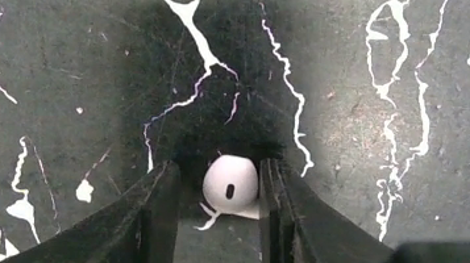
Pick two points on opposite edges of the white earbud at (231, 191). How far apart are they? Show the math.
True span: about 1.7 cm
Opposite edges: (231, 155), (231, 213)
Apparent span = 213 - 155 = 58 px
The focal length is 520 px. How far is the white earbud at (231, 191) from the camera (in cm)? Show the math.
Depth = focal length * true span / apparent span = 520 * 1.7 / 58 = 15.2 cm
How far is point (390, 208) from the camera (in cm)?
15.7
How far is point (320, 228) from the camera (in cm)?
9.1
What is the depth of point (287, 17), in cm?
13.7
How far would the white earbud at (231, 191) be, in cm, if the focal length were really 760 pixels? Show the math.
Depth = focal length * true span / apparent span = 760 * 1.7 / 58 = 22.3 cm
